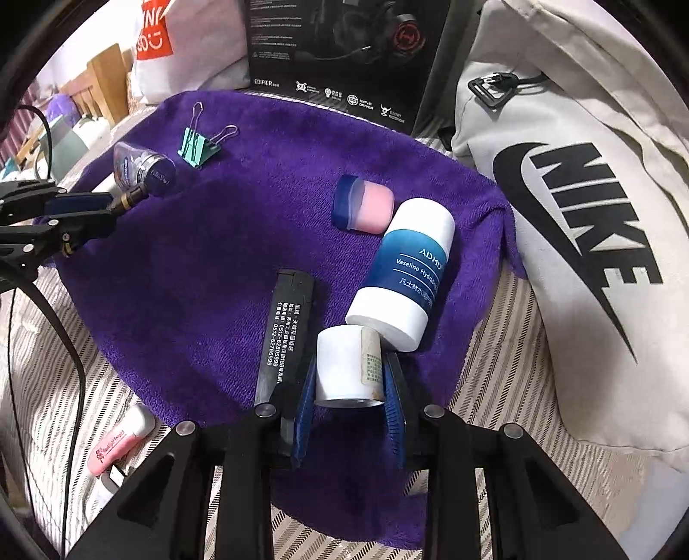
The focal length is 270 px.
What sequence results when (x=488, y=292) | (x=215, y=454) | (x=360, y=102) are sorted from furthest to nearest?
1. (x=360, y=102)
2. (x=488, y=292)
3. (x=215, y=454)

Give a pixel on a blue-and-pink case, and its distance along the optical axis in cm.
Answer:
(364, 204), 14.7 cm

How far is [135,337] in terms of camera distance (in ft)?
0.39

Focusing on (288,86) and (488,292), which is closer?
(488,292)

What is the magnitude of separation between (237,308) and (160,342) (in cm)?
5.3

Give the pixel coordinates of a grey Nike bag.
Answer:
(582, 237)

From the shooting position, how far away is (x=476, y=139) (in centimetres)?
15.7

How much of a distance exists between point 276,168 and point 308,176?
0.03m

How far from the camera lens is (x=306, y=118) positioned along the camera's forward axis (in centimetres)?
16.9

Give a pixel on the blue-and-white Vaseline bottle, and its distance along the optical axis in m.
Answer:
(404, 275), 0.112 m

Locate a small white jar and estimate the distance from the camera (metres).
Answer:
[344, 365], 0.100 metres

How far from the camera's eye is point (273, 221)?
15.8 cm

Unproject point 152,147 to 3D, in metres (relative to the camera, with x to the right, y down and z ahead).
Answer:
(-0.198, -0.145, 0.180)

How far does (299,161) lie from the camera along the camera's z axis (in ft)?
0.59

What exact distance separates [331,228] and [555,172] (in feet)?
0.46

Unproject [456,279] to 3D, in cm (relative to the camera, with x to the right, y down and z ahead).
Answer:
(5.6, -0.7, 13.3)

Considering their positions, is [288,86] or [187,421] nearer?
[187,421]

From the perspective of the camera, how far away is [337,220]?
0.499 ft

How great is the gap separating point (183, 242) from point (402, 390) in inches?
6.17

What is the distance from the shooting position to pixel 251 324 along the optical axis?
0.432 ft

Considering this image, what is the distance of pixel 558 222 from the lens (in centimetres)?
10.7

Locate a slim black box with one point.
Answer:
(287, 328)
